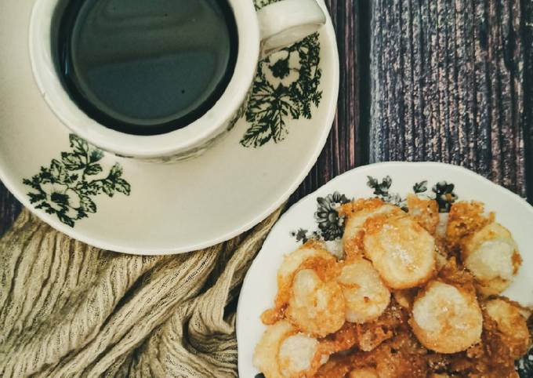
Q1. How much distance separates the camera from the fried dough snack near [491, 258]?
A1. I'd say 337 mm.

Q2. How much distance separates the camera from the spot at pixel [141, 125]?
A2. I'd say 284 mm.

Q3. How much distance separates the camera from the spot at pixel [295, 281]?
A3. I'd say 341 mm.

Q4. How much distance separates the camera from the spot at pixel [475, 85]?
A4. I'd say 362 mm.

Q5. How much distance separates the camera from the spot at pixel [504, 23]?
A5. I'd say 363 mm.

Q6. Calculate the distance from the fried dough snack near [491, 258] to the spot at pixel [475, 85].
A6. It's about 77 mm.

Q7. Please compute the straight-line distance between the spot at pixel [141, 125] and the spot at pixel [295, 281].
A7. Roughly 99 mm.

